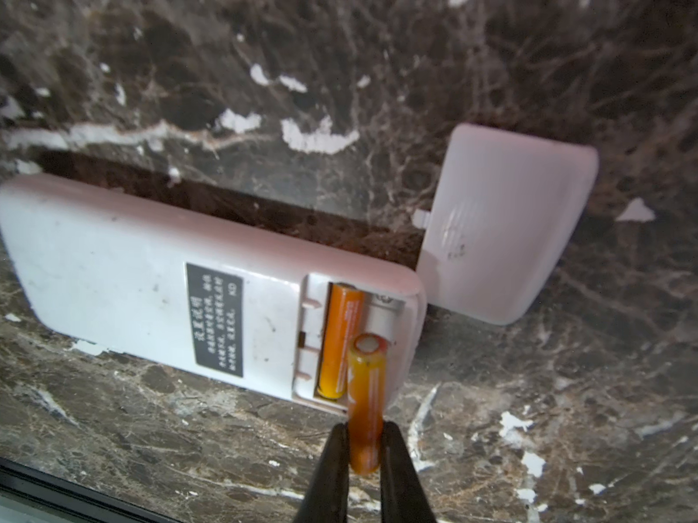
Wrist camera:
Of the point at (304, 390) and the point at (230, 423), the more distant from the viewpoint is the point at (230, 423).
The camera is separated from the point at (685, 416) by four inches.
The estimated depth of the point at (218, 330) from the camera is four inches.
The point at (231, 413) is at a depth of five inches.
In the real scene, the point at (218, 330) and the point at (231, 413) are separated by three inches, point to point.
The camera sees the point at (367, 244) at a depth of four inches.
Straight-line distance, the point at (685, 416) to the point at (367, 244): five inches.
